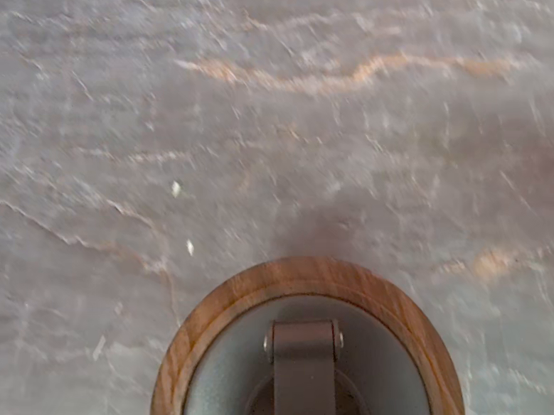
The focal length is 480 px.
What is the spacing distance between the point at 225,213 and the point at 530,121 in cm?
16.1

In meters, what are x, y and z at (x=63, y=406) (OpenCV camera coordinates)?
(-0.092, 0.082, 0.214)

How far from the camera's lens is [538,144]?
23.6 centimetres

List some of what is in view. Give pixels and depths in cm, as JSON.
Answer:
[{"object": "grey stand", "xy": [300, 389], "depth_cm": 12.1}]

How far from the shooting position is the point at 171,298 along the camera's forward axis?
22.5 centimetres

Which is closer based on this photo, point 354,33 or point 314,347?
point 314,347

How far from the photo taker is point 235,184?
0.240 meters

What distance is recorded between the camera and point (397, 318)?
140mm

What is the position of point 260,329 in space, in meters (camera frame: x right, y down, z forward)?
(-0.004, 0.033, 0.138)

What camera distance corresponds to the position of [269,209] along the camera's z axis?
235 millimetres

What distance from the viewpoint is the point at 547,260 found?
21.9 centimetres

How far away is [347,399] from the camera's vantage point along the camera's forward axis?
131 millimetres

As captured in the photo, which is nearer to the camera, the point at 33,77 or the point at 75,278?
the point at 75,278

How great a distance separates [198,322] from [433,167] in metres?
0.146

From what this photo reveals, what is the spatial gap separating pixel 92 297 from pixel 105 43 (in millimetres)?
128

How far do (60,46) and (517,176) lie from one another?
0.810 feet

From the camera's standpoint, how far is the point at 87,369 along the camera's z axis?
218 mm
